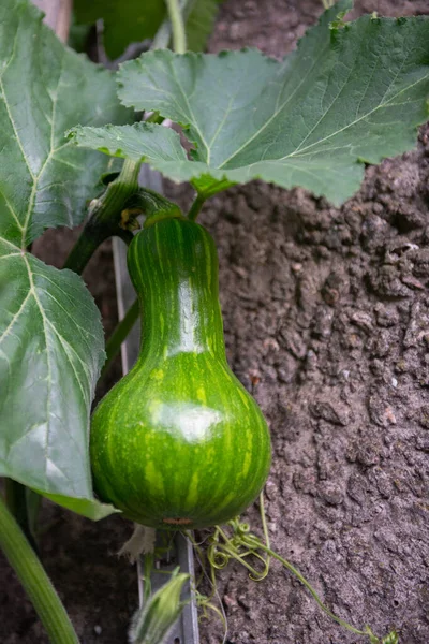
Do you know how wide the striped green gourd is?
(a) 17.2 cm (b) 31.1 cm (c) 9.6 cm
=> c
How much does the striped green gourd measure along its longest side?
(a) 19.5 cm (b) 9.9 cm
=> a
